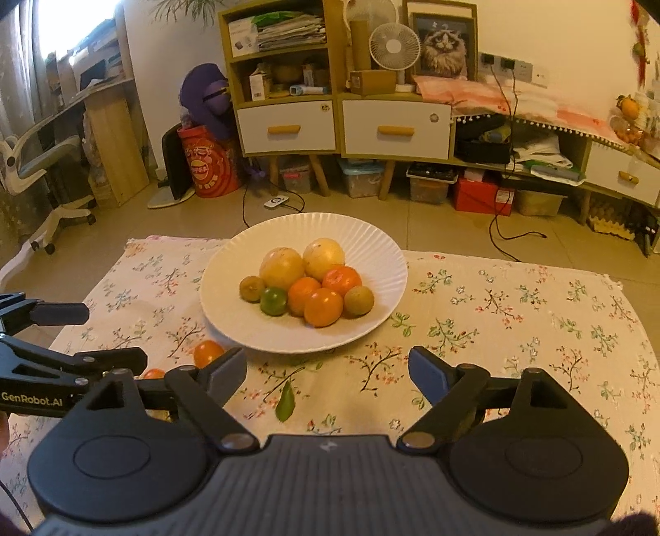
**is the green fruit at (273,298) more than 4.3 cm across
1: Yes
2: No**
2: No

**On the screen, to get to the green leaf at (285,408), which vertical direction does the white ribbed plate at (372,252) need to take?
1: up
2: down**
2: down

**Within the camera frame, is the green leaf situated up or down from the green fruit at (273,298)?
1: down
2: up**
1: down

